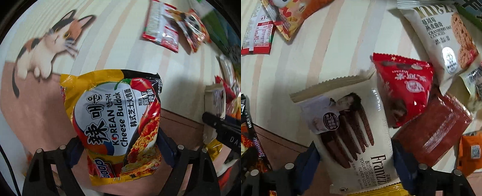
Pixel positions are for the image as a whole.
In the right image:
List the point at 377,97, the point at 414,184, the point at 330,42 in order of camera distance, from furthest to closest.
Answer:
the point at 330,42 > the point at 377,97 > the point at 414,184

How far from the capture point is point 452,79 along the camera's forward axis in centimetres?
9.7

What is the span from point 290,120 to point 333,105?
68mm

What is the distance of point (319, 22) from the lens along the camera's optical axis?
108mm

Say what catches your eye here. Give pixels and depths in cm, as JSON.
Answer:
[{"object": "red triangular bag", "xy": [404, 89], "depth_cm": 9.2}, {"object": "white Franzzi chocolate stick packet", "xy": [354, 135], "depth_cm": 9.0}, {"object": "table mat", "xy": [315, 54], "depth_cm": 11.4}]

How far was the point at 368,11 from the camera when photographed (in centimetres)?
10.7

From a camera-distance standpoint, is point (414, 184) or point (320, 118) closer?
point (414, 184)

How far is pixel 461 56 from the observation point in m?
0.088

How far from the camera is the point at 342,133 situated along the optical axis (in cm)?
9.0

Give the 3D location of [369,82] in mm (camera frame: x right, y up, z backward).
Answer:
(5, 11, -87)

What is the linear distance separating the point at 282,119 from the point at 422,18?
171 mm

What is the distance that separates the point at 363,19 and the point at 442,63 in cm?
8.3

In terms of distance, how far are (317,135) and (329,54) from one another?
74mm

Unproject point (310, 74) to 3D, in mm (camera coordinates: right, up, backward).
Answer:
(-49, 23, -116)

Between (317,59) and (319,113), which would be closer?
(319,113)

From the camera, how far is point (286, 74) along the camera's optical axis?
11.5 centimetres

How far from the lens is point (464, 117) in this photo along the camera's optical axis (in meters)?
0.099

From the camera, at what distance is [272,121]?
12.1 cm
